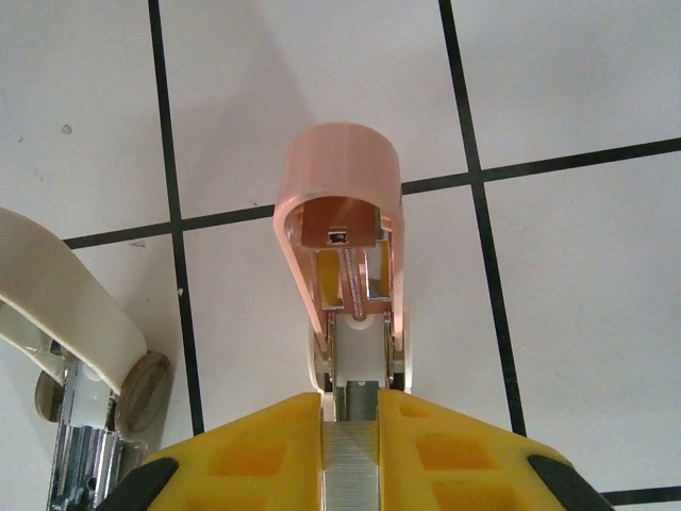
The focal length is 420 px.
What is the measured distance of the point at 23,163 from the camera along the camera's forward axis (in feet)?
0.493

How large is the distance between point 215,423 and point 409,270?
3.13 inches

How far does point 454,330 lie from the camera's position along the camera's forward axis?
13.0 centimetres

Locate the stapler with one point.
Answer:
[341, 202]

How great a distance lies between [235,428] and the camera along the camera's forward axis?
0.073 m

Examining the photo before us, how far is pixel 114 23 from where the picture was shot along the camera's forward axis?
0.150 metres

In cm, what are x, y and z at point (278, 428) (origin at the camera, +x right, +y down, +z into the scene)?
(-1.1, 3.0, 7.4)

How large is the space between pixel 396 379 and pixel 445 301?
33 millimetres

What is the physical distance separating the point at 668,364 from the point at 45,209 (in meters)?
0.209

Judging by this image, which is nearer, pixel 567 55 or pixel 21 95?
pixel 567 55

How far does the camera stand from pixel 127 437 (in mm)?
117

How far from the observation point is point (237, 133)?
0.466 feet

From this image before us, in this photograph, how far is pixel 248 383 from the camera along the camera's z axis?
135 mm

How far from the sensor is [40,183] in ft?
0.489

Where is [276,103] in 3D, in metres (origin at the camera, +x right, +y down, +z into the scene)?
(-0.022, -0.053, 0.141)

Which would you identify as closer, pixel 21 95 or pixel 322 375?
pixel 322 375

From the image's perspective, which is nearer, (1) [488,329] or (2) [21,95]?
(1) [488,329]

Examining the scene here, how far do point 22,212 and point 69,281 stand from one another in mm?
86
